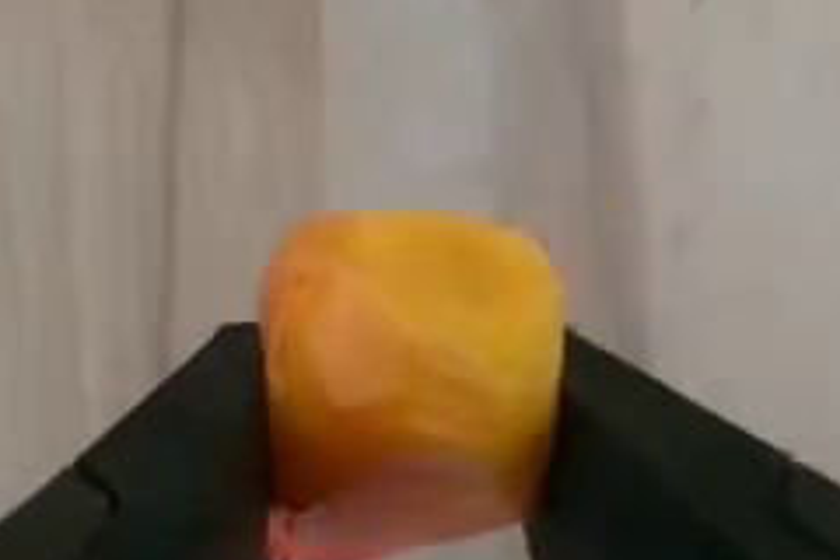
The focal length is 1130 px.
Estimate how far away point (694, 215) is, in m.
0.157
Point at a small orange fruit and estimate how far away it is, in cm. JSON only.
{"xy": [414, 302], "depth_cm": 8.8}
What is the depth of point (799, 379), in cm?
14.8
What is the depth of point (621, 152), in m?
0.162
